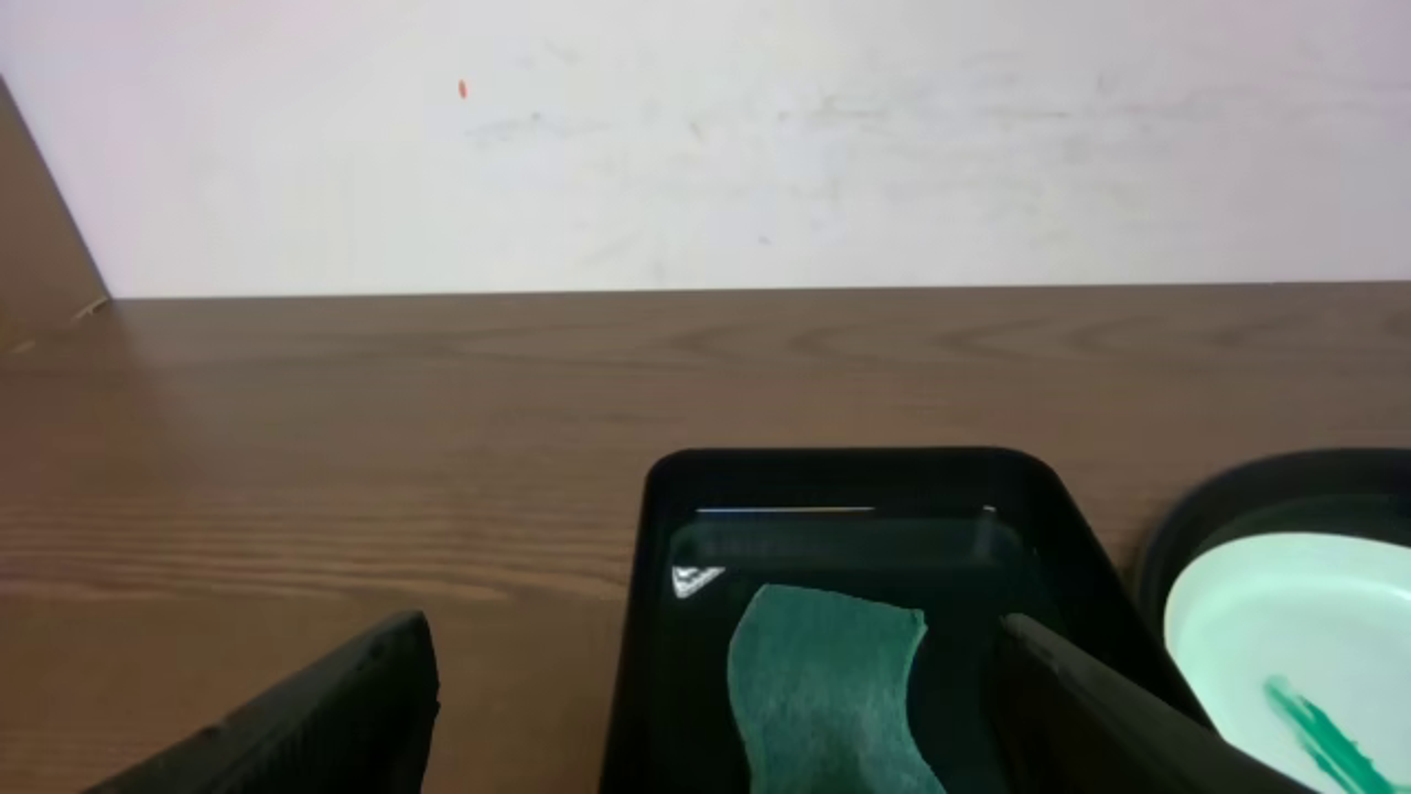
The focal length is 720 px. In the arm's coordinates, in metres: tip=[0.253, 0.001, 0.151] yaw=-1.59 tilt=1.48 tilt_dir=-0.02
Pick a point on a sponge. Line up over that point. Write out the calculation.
Sponge: at (827, 695)
Going straight down, the gripper lands: below the image
Error right in the image: about 0.038 m
Error up in the image: about 0.091 m
Image right, in the arm's axes = (cos(yaw), sin(yaw)) = (cos(-1.59), sin(-1.59)) = (-0.019, -1.000)
Image up, in the arm's axes = (-sin(yaw), cos(yaw)) = (1.000, -0.019)
Move = error right * image right + error up * image up = 0.038 * (-0.019, -1.000) + 0.091 * (1.000, -0.019) = (0.090, -0.040) m
New position = tip + move = (0.253, 0.001) + (0.090, -0.040) = (0.343, -0.039) m
Distance to move = sqrt(0.090^2 + (-0.040)^2) = 0.098 m
Lined up to begin with (within 0.02 m)? 0.098 >= 0.02, so no
